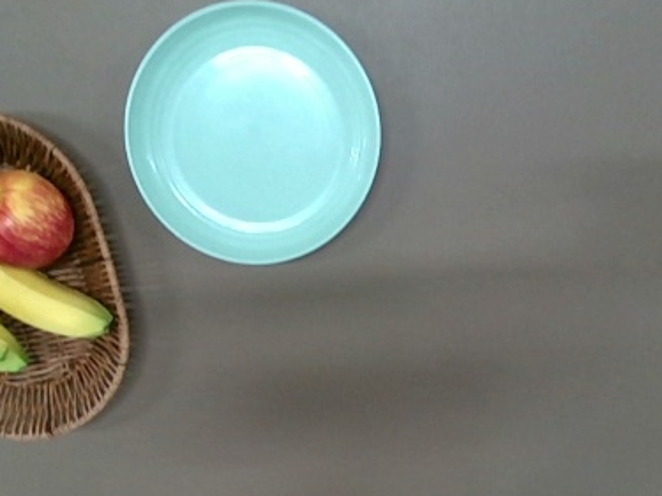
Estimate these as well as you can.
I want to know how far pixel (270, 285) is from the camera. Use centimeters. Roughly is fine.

58 cm or so.

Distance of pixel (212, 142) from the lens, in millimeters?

It's about 553 mm away.

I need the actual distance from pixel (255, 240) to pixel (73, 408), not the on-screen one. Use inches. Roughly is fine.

Best guess: 9 in.

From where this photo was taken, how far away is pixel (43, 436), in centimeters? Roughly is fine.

The camera is 58 cm from pixel (43, 436).

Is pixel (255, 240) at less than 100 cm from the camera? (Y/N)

Y

